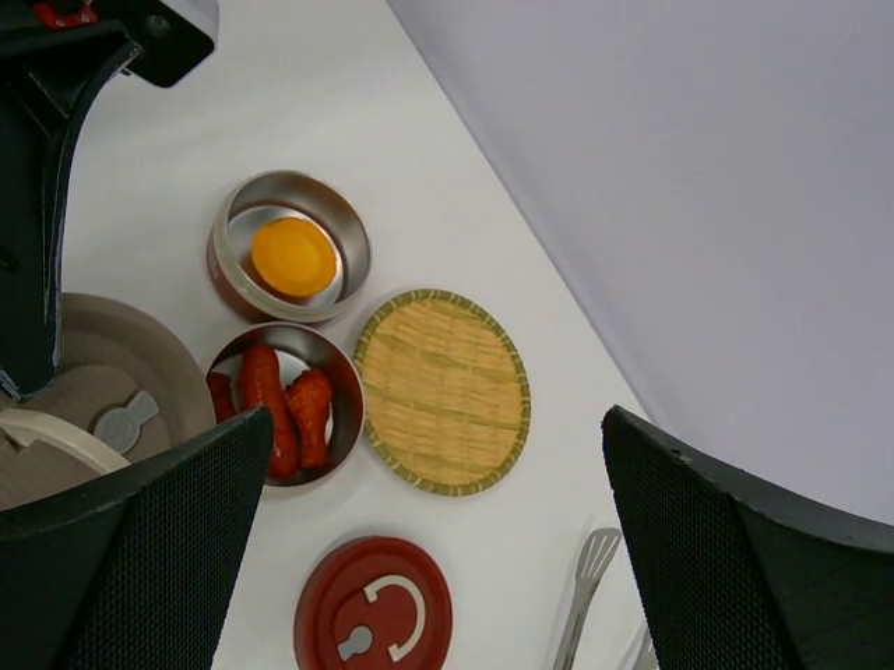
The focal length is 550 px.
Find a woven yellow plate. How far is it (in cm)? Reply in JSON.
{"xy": [442, 370], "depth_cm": 48.2}
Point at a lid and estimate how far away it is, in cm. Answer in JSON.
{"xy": [373, 606], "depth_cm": 37.9}
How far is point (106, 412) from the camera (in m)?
0.178
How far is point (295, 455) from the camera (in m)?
0.369
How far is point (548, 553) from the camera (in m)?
0.496
